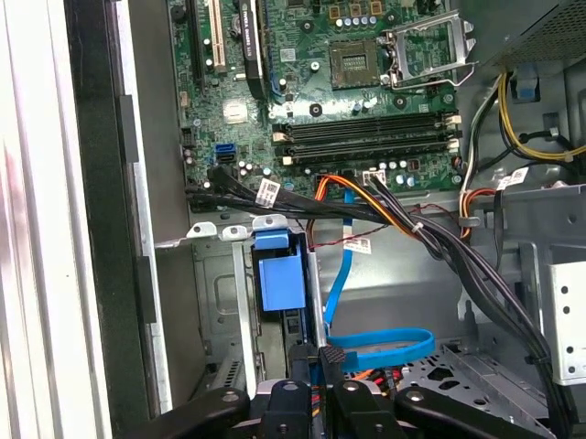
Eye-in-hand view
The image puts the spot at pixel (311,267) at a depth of 192mm.
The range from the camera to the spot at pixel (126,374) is 165mm.
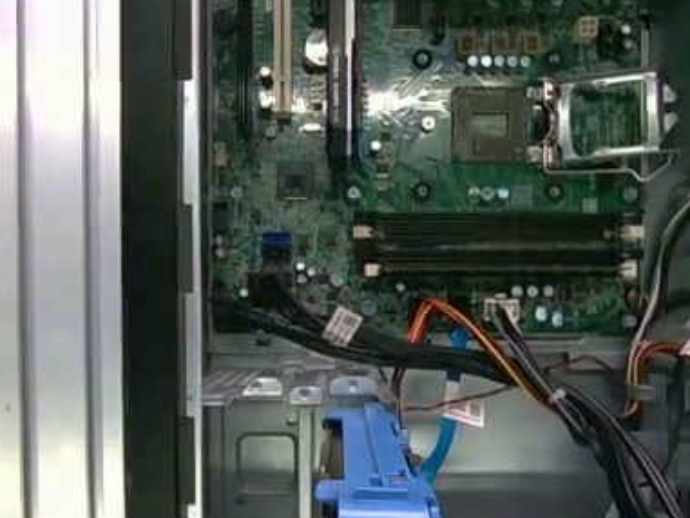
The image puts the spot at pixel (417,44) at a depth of 417mm.
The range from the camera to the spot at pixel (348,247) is 408mm.
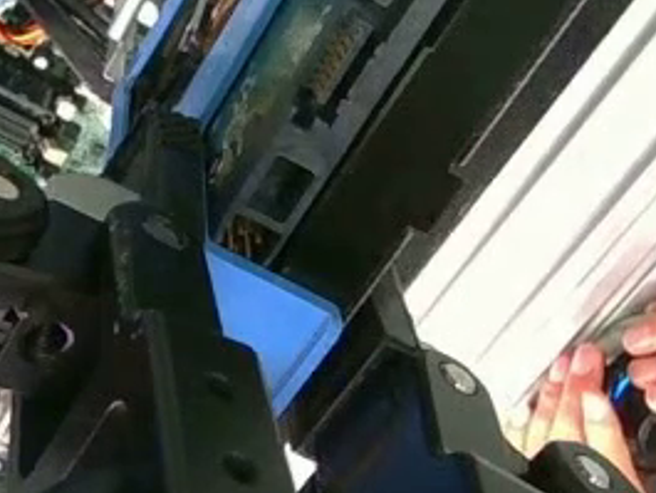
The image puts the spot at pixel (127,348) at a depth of 94mm.
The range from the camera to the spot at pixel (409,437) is 119mm.
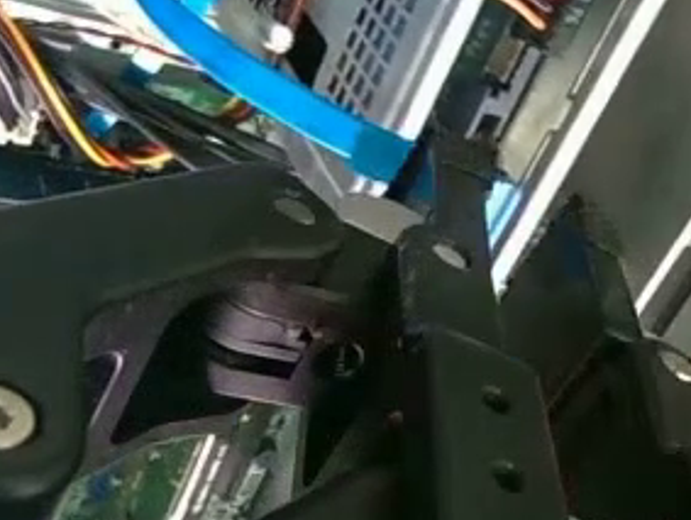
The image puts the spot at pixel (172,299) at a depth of 94mm.
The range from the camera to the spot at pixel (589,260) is 135mm.
